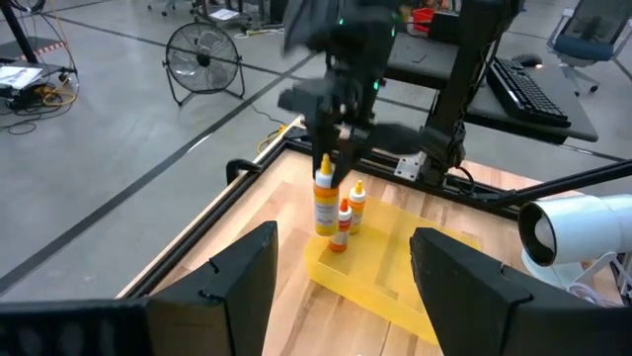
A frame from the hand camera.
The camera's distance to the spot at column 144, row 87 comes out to 2.8 meters.
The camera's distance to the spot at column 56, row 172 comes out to 2.0 meters.
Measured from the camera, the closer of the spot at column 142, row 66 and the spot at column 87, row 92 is the spot at column 87, row 92.
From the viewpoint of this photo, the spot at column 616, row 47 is 3.6 meters away.
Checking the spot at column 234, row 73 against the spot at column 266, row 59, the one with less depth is the spot at column 234, row 73.
